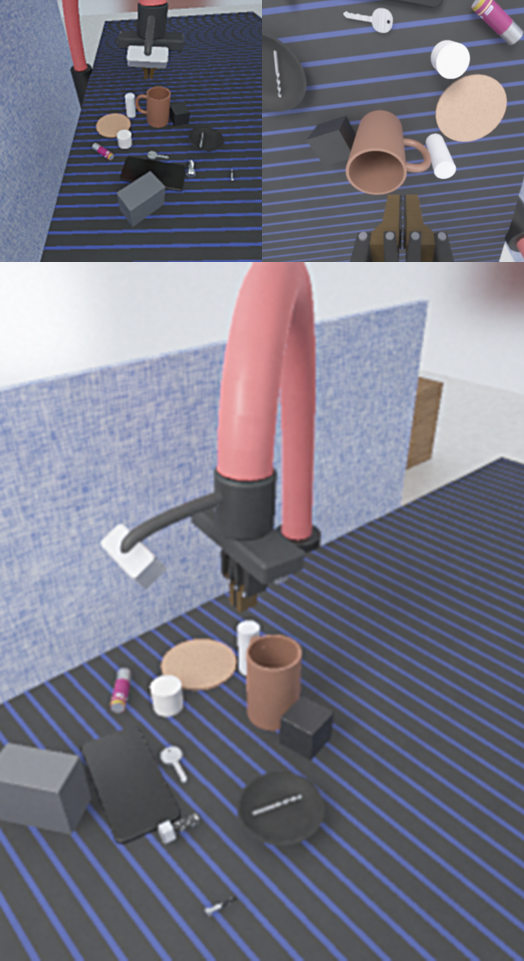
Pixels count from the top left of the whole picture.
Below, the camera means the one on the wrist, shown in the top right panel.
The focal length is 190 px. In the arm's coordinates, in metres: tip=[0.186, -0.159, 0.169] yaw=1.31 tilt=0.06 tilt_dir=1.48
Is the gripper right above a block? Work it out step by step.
Block: at (332, 140)
Going straight down, the gripper lands at: (397, 115)
Offset right in the picture ~ -0.083 m
Offset up in the picture ~ -0.013 m
Picture right, in the arm's axes = (cos(yaw), sin(yaw)) = (cos(1.31), sin(1.31)) = (0.258, 0.966)
Picture up, in the arm's axes = (-sin(yaw), cos(yaw)) = (-0.966, 0.258)
Move = offset right * picture right + offset up * picture up = -0.083 * (0.258, 0.966) + (-0.013) * (-0.966, 0.258) = (-0.009, -0.084) m
New position = tip + move = (0.186, -0.159) + (-0.009, -0.084) = (0.177, -0.243) m
Length of the move = sqrt((-0.009)**2 + (-0.084)**2) = 0.084 m
Lined up (within 0.02 m)? 0.084 >= 0.02, so no
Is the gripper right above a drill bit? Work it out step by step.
Drill bit: at (277, 71)
Going straight down, the gripper lands at: (397, 115)
Offset right in the picture ~ -0.144 m
Offset up in the picture ~ 0.064 m
Picture right, in the arm's axes = (cos(yaw), sin(yaw)) = (cos(1.31), sin(1.31)) = (0.258, 0.966)
Picture up, in the arm's axes = (-sin(yaw), cos(yaw)) = (-0.966, 0.258)
Move = offset right * picture right + offset up * picture up = -0.144 * (0.258, 0.966) + 0.064 * (-0.966, 0.258) = (-0.099, -0.123) m
New position = tip + move = (0.186, -0.159) + (-0.099, -0.123) = (0.087, -0.282) m
Length of the move = sqrt((-0.099)**2 + (-0.123)**2) = 0.158 m
Lined up (within 0.02 m)? 0.158 >= 0.02, so no
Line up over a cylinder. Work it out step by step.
Cylinder: at (440, 157)
Going straight down, the gripper lands at: (397, 115)
Offset right in the picture ~ 0.054 m
Offset up in the picture ~ -0.032 m
Picture right, in the arm's axes = (cos(yaw), sin(yaw)) = (cos(1.31), sin(1.31)) = (0.258, 0.966)
Picture up, in the arm's axes = (-sin(yaw), cos(yaw)) = (-0.966, 0.258)
Move = offset right * picture right + offset up * picture up = 0.054 * (0.258, 0.966) + (-0.032) * (-0.966, 0.258) = (0.045, 0.044) m
New position = tip + move = (0.186, -0.159) + (0.045, 0.044) = (0.231, -0.115) m
Length of the move = sqrt(0.045**2 + 0.044**2) = 0.063 m
Lined up to begin with (within 0.02 m)? 0.063 >= 0.02, so no
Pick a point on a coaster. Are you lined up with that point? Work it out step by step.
Coaster: at (470, 107)
Going straight down, the gripper lands at: (397, 115)
Offset right in the picture ~ 0.107 m
Offset up in the picture ~ 0.013 m
Picture right, in the arm's axes = (cos(yaw), sin(yaw)) = (cos(1.31), sin(1.31)) = (0.258, 0.966)
Picture up, in the arm's axes = (-sin(yaw), cos(yaw)) = (-0.966, 0.258)
Move = offset right * picture right + offset up * picture up = 0.107 * (0.258, 0.966) + 0.013 * (-0.966, 0.258) = (0.015, 0.107) m
New position = tip + move = (0.186, -0.159) + (0.015, 0.107) = (0.201, -0.052) m
Length of the move = sqrt(0.015**2 + 0.107**2) = 0.108 m
Lined up (within 0.02 m)? 0.108 >= 0.02, so no
